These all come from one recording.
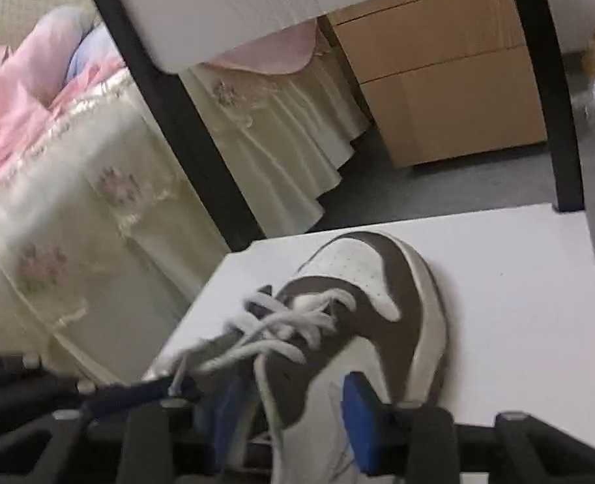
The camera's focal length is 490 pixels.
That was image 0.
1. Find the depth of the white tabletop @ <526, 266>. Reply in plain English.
Approximately 307 mm.
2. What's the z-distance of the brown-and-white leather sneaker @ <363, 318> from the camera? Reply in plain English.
Looks like 249 mm.
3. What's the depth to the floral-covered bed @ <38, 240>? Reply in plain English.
Estimated at 490 mm.
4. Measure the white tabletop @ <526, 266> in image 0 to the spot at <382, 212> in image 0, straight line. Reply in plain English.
It's about 826 mm.
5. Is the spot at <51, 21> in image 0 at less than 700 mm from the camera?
No
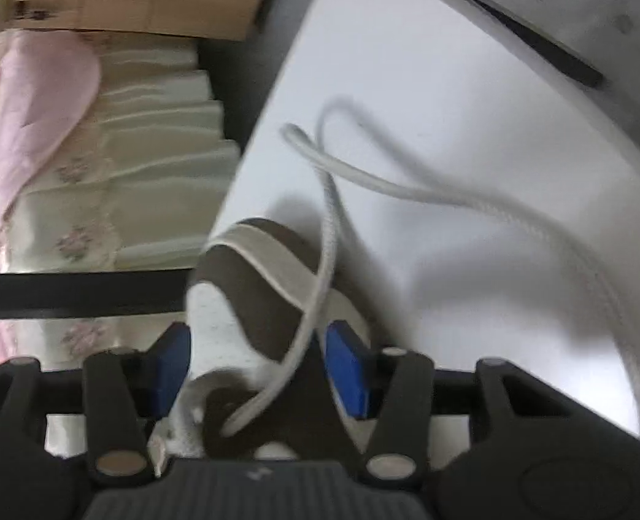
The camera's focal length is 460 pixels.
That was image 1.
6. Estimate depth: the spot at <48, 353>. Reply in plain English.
Looks like 493 mm.
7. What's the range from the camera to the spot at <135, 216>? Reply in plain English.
I'd say 658 mm.
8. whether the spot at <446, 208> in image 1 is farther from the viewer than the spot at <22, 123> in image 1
No
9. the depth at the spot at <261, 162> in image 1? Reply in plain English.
Looks like 288 mm.
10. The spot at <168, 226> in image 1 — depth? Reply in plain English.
About 655 mm from the camera.
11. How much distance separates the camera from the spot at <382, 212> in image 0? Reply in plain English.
1127 mm from the camera.
